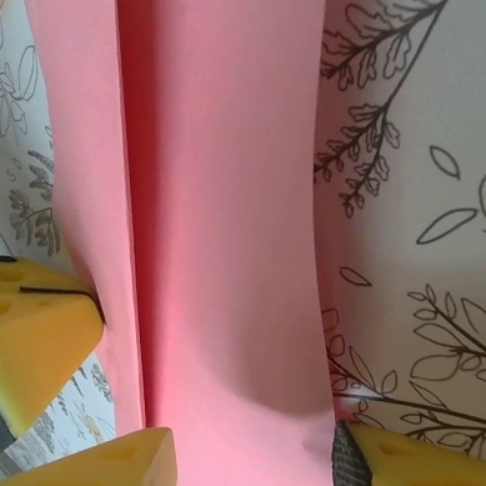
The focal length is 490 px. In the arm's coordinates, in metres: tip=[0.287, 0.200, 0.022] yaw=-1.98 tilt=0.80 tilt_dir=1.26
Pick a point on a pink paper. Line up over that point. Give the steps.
Pink paper: at (221, 36)
Going straight down, the gripper lands at: (294, 417)
Offset right in the image ~ -0.015 m
Offset up in the image ~ 0.070 m
Image right, in the arm's axes = (cos(yaw), sin(yaw)) = (cos(-1.98), sin(-1.98)) = (-0.398, -0.917)
Image up, in the arm's axes = (-sin(yaw), cos(yaw)) = (0.917, -0.398)
Move = offset right * image right + offset up * image up = -0.015 * (-0.398, -0.917) + 0.070 * (0.917, -0.398) = (0.070, -0.014) m
New position = tip + move = (0.287, 0.200) + (0.070, -0.014) = (0.357, 0.186) m
Length of the move = sqrt(0.070**2 + (-0.014)**2) = 0.071 m
Lined up already (within 0.02 m)? 0.071 >= 0.02, so no
